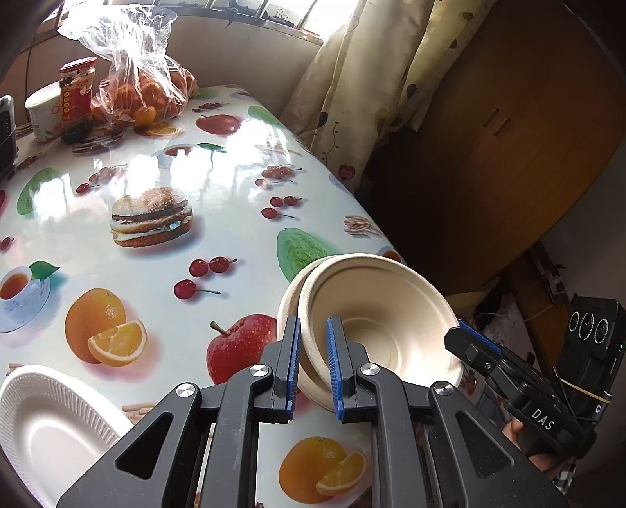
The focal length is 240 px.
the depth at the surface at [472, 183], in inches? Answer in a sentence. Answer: The surface at [472, 183] sits 27.7 inches from the camera.
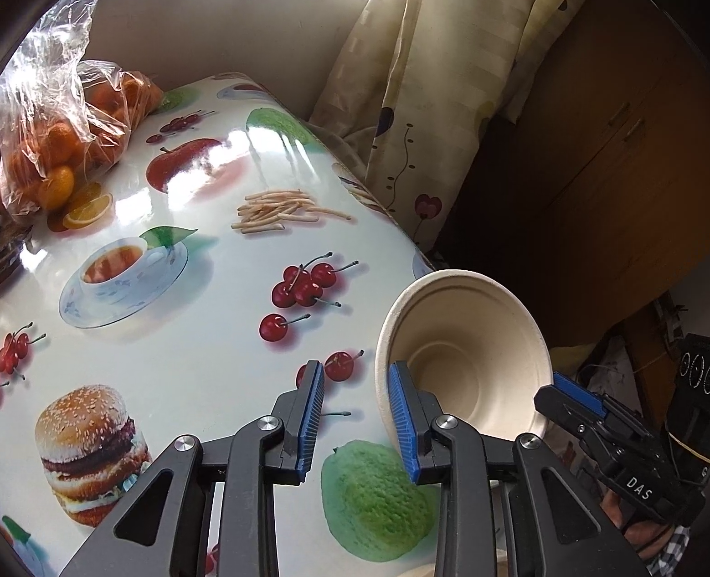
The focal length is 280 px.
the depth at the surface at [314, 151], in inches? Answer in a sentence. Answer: The surface at [314, 151] sits 10.2 inches from the camera.
